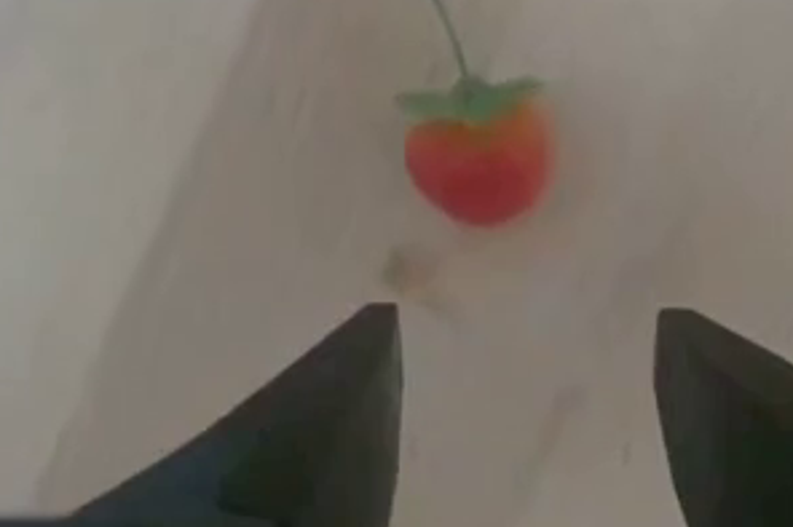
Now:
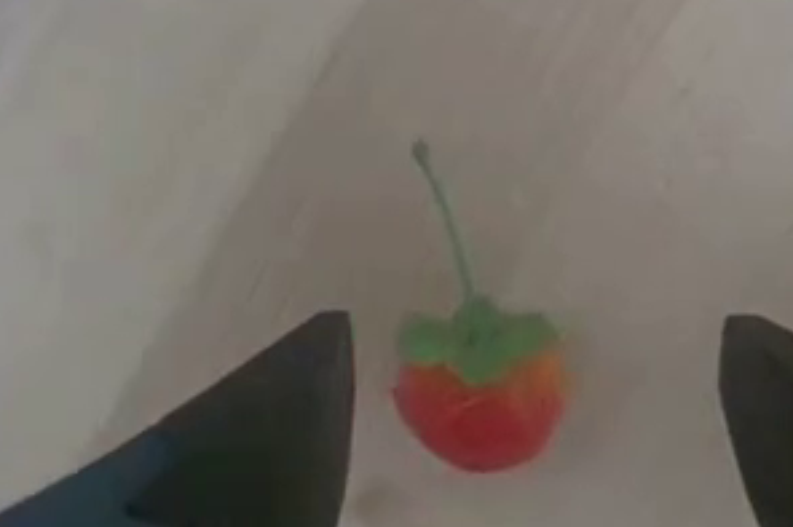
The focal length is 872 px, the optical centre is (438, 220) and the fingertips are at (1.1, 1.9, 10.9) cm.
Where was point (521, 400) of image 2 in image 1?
[517, 150]
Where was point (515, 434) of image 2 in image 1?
[516, 184]
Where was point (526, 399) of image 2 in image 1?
[522, 148]
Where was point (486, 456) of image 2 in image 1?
[492, 209]
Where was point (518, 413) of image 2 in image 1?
[516, 162]
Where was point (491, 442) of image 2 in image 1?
[496, 195]
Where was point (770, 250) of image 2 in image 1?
[722, 3]
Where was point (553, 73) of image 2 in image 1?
out of view
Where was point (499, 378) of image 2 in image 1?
[496, 121]
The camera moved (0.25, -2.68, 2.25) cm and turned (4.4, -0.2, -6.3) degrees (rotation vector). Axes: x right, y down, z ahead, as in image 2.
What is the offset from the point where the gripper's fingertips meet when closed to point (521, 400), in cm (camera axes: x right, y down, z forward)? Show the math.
In image 1: (517, 150)
Lens distortion: small
Without the rotation = (517, 150) rotated by (-4.4, 0.2, 6.3) degrees = (523, 226)
Disparity in y = 226 − 400 = -174 px
Pixels from centre = 226 − 220 = 6 px
Depth = (focal length × move down − pixels from centre × move ahead) / disparity = (872 × (-2.68) − 6 × 2.25) / (-174) = (-2336.96 − 13.5) / (-174) = -2350.46 / (-174) = 13.5 cm
Right of the camera = (x − centre x) × depth / focal length = (521 − 438) × 13.5 / 872 = 1.3 cm
Down from the camera = (y − centre y) × depth / focal length = (400 − 220) × 13.5 / 872 = 2.8 cm
From the fingertips = (right, down, depth) − fingertips = (1.3, 2.8, 13.5) − (1.1, 1.9, 10.9) = (0.2, 0.9, 2.6) cm
Between the fingers? no
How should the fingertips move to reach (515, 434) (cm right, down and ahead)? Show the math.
In image 1: (516, 184)
Lens distortion: small
Without the rotation = (516, 184) rotated by (-4.4, 0.2, 6.3) degrees = (519, 260)
Disparity in y = 260 − 434 = -174 px
Pixels from centre = 260 − 220 = 40 px
Depth = (focal length × move down − pixels from centre × move ahead) / disparity = (872 × (-2.68) − 40 × 2.25) / (-174) = (-2336.96 − 90) / (-174) = -2426.96 / (-174) = 13.9 cm
Right of the camera = (x − centre x) × depth / focal length = (515 − 438) × 13.9 / 872 = 1.2 cm
Down from the camera = (y − centre y) × depth / focal length = (434 − 220) × 13.9 / 872 = 3.4 cm
From the fingertips = (right, down, depth) − fingertips = (1.2, 3.4, 13.9) − (1.1, 1.9, 10.9) = (0.1, 1.5, 3.0) cm
Between the fingers? no
